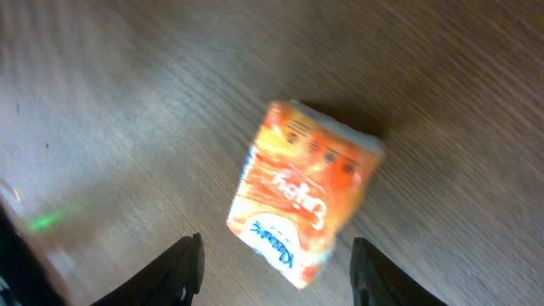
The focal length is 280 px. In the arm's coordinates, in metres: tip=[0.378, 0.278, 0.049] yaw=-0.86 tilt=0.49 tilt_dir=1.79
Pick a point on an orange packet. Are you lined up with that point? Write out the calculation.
Orange packet: pixel (312, 161)
Spot straight below the gripper: (295, 222)
Gap right in the image ~ 0.006 m
Gap up in the image ~ 0.027 m
Image right, in the arm's axes = (cos(yaw), sin(yaw)) = (cos(-0.86), sin(-0.86)) = (0.652, -0.758)
Image up, in the arm's axes = (-sin(yaw), cos(yaw)) = (0.758, 0.652)
Move = gap right * image right + gap up * image up = 0.006 * (0.652, -0.758) + 0.027 * (0.758, 0.652) = (0.024, 0.013) m
New position = tip + move = (0.378, 0.278) + (0.024, 0.013) = (0.402, 0.291) m
Length of the move = sqrt(0.024**2 + 0.013**2) = 0.027 m
Lined up (within 0.02 m)? 0.027 >= 0.02, so no
